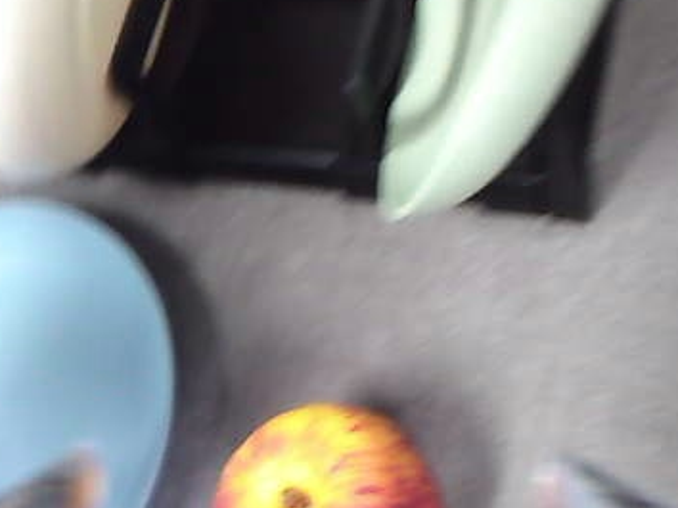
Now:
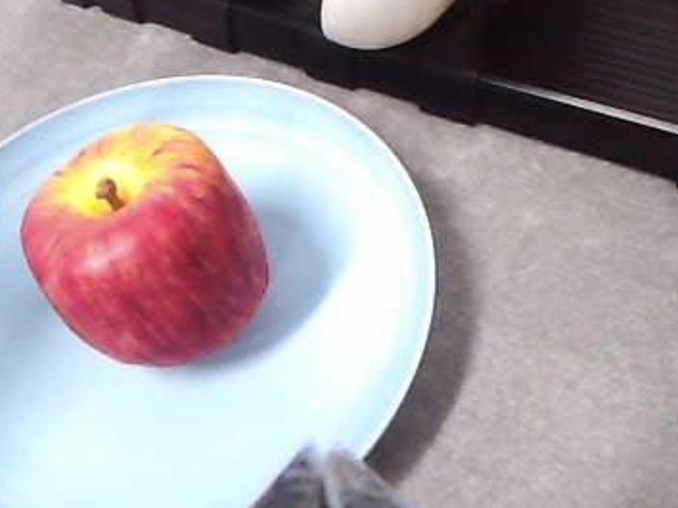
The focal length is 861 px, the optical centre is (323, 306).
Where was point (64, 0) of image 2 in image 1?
out of view
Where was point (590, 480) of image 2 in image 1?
hidden
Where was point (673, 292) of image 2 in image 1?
[358, 289]
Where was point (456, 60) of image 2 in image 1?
[155, 143]
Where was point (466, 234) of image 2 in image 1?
[207, 281]
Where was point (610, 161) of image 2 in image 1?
[300, 185]
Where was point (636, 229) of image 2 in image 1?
[326, 241]
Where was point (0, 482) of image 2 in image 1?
out of view
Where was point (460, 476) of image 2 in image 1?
hidden
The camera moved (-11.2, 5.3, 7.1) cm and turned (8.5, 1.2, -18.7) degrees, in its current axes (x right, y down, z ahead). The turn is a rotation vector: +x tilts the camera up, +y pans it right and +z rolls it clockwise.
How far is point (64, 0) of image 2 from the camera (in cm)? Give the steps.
Same point in image 1: out of view, so can't triangulate
Depth by eye: about 41.4 cm
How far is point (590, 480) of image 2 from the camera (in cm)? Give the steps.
Same point in image 1: hidden, so can't triangulate
Depth by eye: about 24.9 cm
